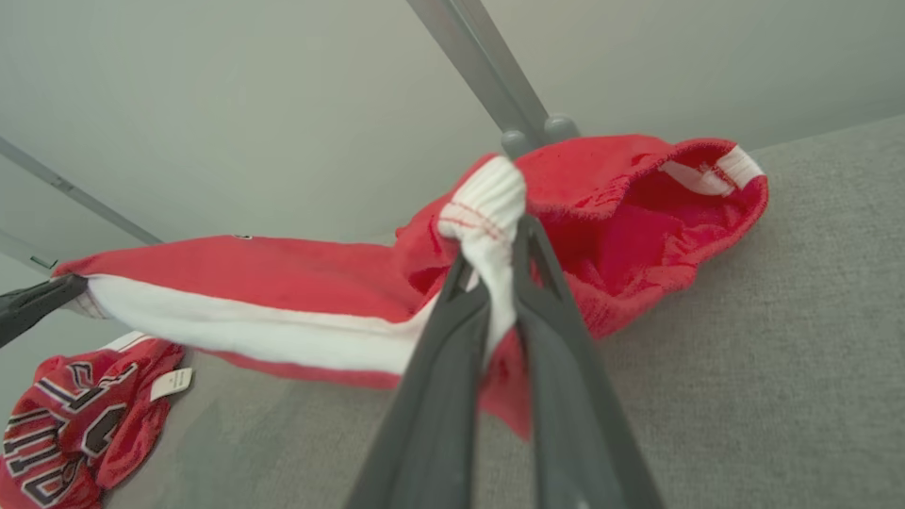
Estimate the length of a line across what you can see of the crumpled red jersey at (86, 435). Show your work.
Physical size: about 10.6 cm
Edges: (22, 397), (139, 467)
Size in pixels = sqrt((139 - 22)^2 + (467 - 397)^2) = 136 px
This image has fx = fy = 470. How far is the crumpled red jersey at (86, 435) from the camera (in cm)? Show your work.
Distance = focal length * physical size / size in pixels = 470 * 10.6 / 136 = 36.6 cm
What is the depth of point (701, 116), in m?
0.546
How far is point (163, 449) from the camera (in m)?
0.366
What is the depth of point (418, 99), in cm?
62.2
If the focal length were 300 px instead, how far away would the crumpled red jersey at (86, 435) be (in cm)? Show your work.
Distance = focal length * physical size / size in pixels = 300 * 10.6 / 136 = 23.4 cm
